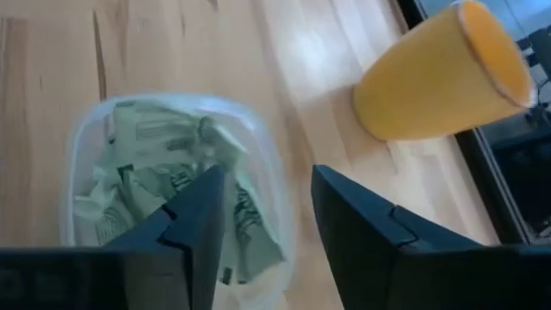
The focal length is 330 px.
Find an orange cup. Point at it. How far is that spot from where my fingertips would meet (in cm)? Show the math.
Where the fingertips would meet: at (277, 182), depth ≈ 10.9 cm
Orange cup: at (447, 83), depth ≈ 20.9 cm
Forward = object depth - fingertip depth = 20.9 - 10.9 = 10.0 cm
Right of the fingertips ≈ 11.8 cm
Down from the fingertips ≈ -4.6 cm
Distance = √(forward² + right² + down²) = √(10.0² + 11.8² + (-4.6)²) = 16.1 cm
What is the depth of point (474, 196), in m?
0.33
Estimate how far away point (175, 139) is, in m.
0.13
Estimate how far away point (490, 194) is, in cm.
33.5
